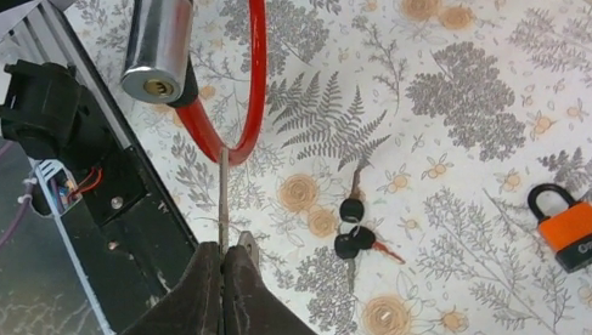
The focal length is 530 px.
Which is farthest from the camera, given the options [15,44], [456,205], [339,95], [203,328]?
[15,44]

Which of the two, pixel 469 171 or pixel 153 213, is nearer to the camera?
pixel 469 171

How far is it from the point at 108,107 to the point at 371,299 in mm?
397

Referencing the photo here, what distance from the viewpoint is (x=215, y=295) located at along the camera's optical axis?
0.331ft

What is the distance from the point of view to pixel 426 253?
47.8 cm

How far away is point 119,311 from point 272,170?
22.0 centimetres

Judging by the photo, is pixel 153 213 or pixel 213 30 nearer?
pixel 153 213

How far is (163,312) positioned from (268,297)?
0.020 metres

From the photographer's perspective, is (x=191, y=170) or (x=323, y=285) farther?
(x=191, y=170)

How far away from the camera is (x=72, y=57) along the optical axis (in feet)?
2.298

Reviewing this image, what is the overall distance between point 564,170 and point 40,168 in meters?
0.576

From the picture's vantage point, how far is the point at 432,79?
54.2 centimetres

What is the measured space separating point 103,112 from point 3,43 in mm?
264

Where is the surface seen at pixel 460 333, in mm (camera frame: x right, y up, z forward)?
(133, -137, 447)

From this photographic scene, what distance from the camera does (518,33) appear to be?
1.760 ft

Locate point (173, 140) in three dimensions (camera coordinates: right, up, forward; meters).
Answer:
(-0.144, 0.032, 0.600)

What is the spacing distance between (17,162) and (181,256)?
0.962 feet

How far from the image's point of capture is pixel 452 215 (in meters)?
0.485

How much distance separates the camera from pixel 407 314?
46.2cm

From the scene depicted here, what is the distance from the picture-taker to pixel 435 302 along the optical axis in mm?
460

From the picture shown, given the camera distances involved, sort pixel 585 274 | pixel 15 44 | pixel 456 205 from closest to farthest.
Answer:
1. pixel 585 274
2. pixel 456 205
3. pixel 15 44

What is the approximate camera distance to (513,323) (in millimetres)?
440

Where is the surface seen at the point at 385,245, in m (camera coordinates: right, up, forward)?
(0.080, -0.072, 0.490)
